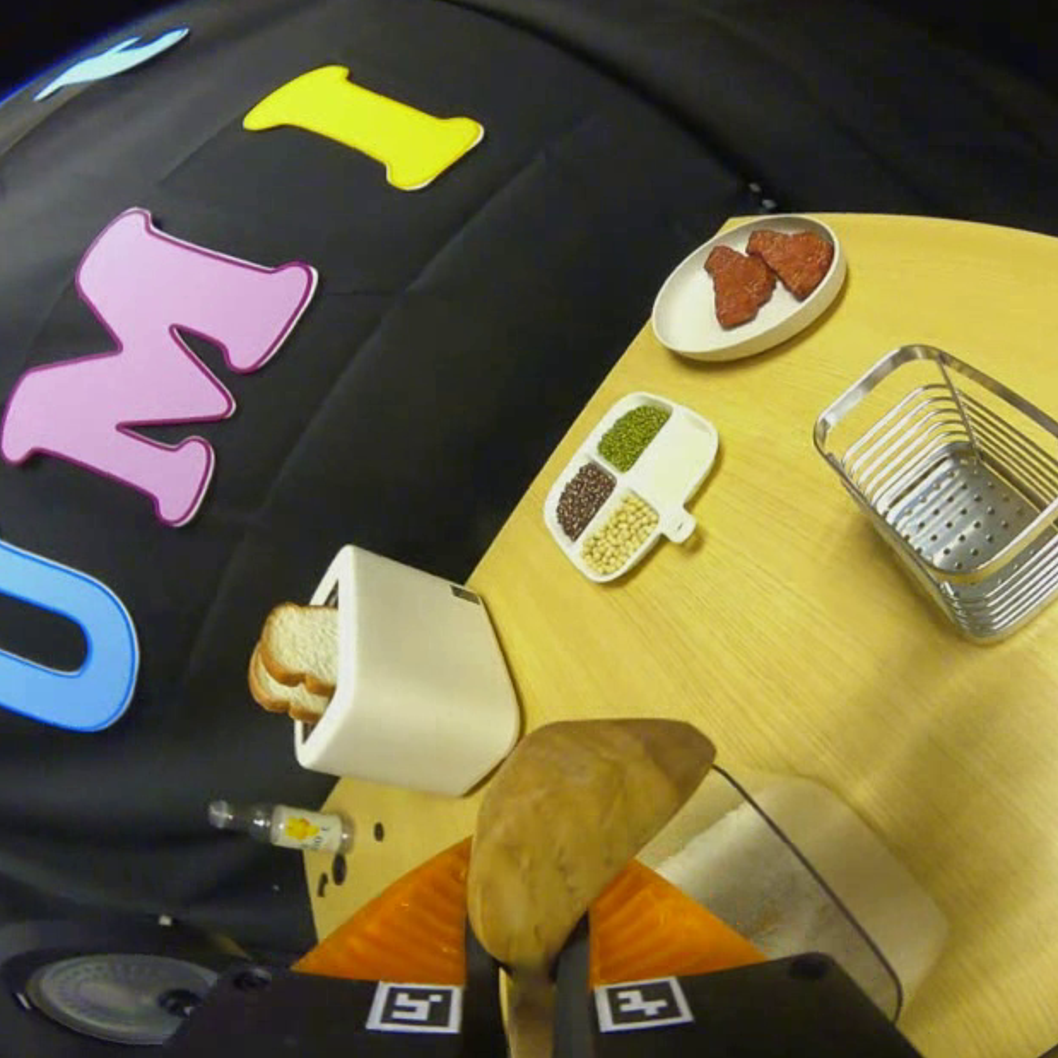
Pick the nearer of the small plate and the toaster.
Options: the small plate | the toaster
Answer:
the toaster
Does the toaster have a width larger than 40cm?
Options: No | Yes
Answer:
No
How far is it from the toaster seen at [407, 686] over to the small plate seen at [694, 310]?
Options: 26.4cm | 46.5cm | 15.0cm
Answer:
46.5cm
